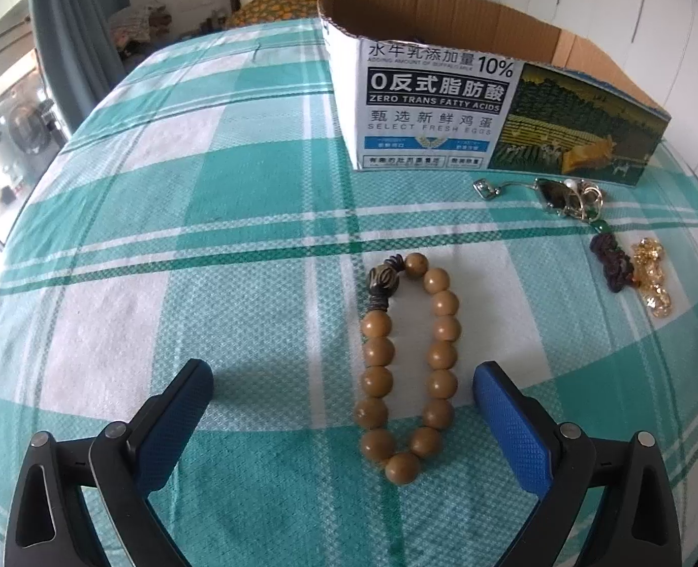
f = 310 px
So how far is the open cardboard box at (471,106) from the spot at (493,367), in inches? Just about 5.2 inches.
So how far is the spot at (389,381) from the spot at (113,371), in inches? Just about 4.7 inches.
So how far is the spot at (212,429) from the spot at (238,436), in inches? Just about 0.4 inches.
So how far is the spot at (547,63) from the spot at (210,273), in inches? Just about 17.1 inches.
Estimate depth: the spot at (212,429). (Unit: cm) It's about 10.0 centimeters away.
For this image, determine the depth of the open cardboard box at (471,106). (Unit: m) 0.140 meters from the camera.
